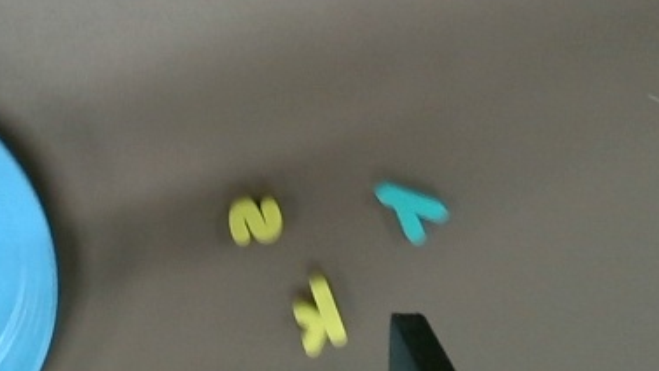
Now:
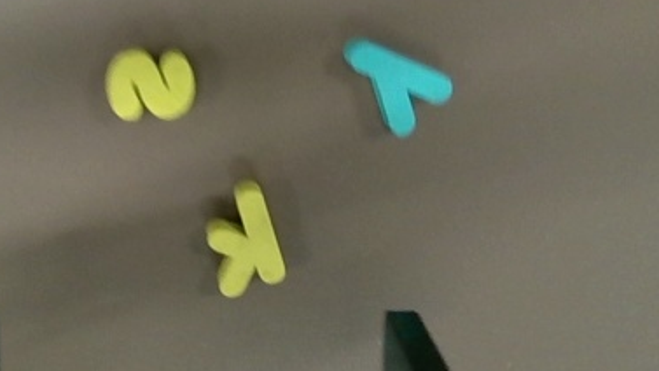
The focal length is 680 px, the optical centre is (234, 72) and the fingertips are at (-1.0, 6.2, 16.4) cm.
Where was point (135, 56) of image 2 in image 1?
[245, 203]
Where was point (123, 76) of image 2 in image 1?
[238, 216]
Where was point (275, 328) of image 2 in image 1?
out of view
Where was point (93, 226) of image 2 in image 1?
[222, 312]
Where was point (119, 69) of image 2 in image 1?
[236, 211]
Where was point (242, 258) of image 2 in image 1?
[318, 330]
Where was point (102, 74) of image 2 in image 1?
[225, 216]
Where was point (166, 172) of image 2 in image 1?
[267, 274]
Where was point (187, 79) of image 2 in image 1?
[277, 216]
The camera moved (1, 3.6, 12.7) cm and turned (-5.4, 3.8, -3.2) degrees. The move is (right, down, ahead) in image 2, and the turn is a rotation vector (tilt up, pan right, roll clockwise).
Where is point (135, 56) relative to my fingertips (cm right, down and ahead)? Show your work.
In image 1: (245, 203)
Lens distortion: small
Without the rotation = (245, 203) rotated by (5.4, -3.8, 3.2) degrees = (195, 137)
Shift in y = 137 - 56 = 81 px
Pixels from centre = 137 - 72 = 65 px
Depth = (focal length * move down - pixels from centre * move ahead) / shift = (680 * 3.6 - 65 * 12.7) / 81 = (2448 - 825.5) / 81 = 1622.5 / 81 = 20.0 cm
Right of the camera = (x - centre x) * depth / focal length = (135 - 234) * 20.0 / 680 = -2.9 cm
Down from the camera = (y - centre y) * depth / focal length = (56 - 72) * 20.0 / 680 = -0.5 cm
From the fingertips = (right, down, depth) - fingertips = (-2.9, -0.5, 20.0) - (-1.0, 6.2, 16.4) = (-1.9, -6.7, 3.6) cm
Would the fingertips close on that exact spot? no
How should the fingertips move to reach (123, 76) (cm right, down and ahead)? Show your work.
In image 1: (238, 216)
Lens distortion: small
Without the rotation = (238, 216) rotated by (5.4, -3.8, 3.2) degrees = (187, 149)
Shift in y = 149 - 76 = 73 px
Pixels from centre = 149 - 72 = 77 px
Depth = (focal length * move down - pixels from centre * move ahead) / shift = (680 * 3.6 - 77 * 12.7) / 73 = (2448 - 977.9) / 73 = 1470.1 / 73 = 20.1 cm
Right of the camera = (x - centre x) * depth / focal length = (123 - 234) * 20.1 / 680 = -3.3 cm
Down from the camera = (y - centre y) * depth / focal length = (76 - 72) * 20.1 / 680 = 0.1 cm
From the fingertips = (right, down, depth) - fingertips = (-3.3, 0.1, 20.1) - (-1.0, 6.2, 16.4) = (-2.3, -6.1, 3.7) cm
Would the fingertips close on that exact spot? no
